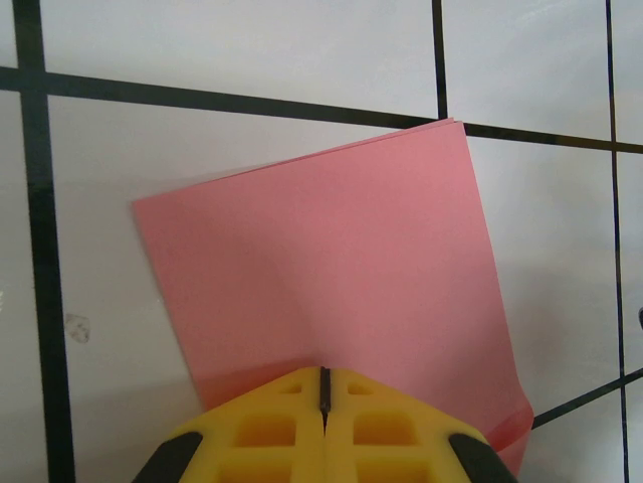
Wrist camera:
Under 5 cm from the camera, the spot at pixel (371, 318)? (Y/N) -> N
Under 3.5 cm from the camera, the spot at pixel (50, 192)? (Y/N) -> N
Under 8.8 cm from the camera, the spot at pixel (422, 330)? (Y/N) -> N
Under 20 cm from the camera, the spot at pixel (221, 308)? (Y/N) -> Y
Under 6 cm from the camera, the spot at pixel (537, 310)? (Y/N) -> N
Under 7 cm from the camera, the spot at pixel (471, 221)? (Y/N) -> N
